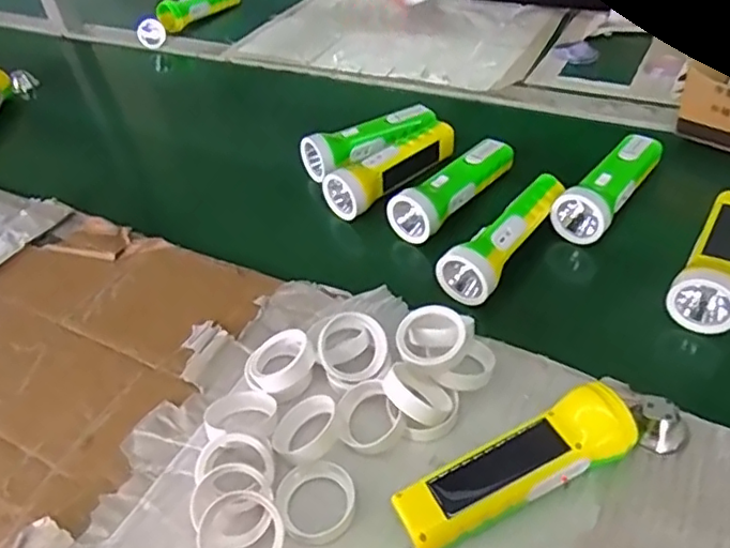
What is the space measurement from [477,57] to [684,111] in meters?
0.270

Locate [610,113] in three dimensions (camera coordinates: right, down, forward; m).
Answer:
(0.271, -0.177, 0.701)

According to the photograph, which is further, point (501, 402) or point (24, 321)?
point (24, 321)

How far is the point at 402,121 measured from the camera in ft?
2.258

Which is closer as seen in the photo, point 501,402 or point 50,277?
point 501,402

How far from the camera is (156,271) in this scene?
611mm

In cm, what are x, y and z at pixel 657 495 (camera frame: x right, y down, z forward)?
(18.6, 14.1, 40.5)

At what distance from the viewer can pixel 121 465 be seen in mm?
466

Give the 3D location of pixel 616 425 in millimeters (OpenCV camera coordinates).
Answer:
(161, 97, 407)

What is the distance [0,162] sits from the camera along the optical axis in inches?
32.09

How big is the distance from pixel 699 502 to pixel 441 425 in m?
0.168

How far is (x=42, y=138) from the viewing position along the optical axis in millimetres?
883

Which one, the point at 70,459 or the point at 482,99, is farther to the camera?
the point at 482,99

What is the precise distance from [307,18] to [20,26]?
0.393m

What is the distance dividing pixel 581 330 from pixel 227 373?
1.040ft

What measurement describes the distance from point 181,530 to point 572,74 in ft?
2.086

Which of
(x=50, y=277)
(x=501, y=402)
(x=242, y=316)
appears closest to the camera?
(x=501, y=402)

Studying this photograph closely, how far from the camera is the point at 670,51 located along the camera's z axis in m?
0.744

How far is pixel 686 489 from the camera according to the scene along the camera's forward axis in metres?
0.404

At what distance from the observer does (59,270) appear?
24.63 inches

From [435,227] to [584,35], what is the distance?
1.304 feet

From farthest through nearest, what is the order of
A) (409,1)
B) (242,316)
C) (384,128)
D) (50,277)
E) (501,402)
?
(409,1)
(384,128)
(50,277)
(242,316)
(501,402)

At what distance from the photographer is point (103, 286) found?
0.610m
